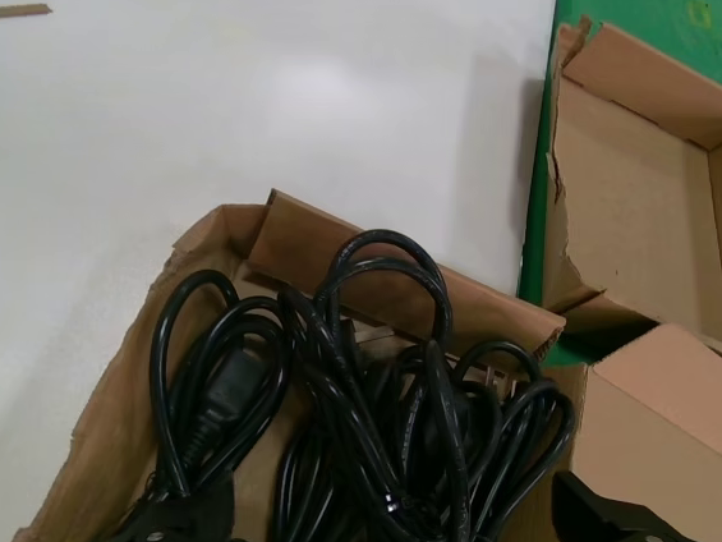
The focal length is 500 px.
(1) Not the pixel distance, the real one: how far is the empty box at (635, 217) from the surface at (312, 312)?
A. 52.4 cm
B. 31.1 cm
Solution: B
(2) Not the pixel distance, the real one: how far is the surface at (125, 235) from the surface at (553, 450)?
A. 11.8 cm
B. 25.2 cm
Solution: B
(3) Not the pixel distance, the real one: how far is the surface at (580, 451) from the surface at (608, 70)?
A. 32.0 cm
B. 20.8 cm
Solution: A
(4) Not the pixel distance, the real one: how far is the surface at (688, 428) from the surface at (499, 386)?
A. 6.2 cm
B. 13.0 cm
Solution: B
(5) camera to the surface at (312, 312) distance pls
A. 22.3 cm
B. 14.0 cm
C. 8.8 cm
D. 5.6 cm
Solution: A
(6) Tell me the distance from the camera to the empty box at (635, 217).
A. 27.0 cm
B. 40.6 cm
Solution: B
